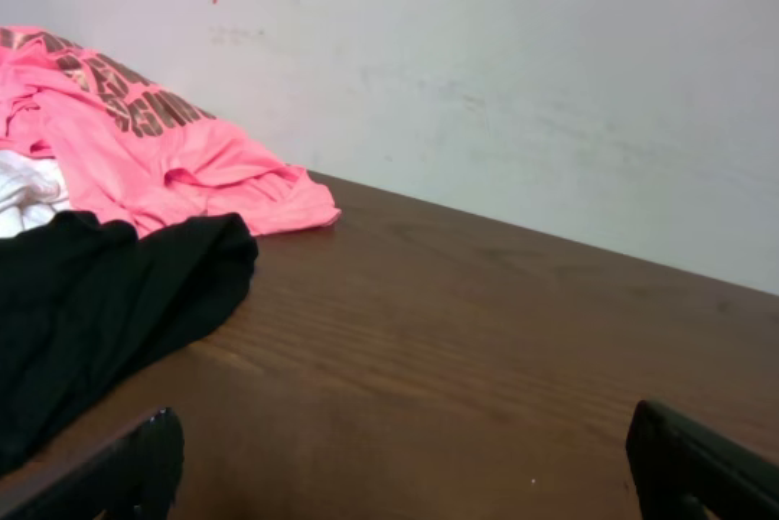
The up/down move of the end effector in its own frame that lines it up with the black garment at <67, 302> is 6 cm down.
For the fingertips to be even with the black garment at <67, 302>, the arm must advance 15 cm.
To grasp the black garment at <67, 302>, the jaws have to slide left.
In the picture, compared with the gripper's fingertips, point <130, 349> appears higher.
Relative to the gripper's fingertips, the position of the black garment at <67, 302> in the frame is higher.
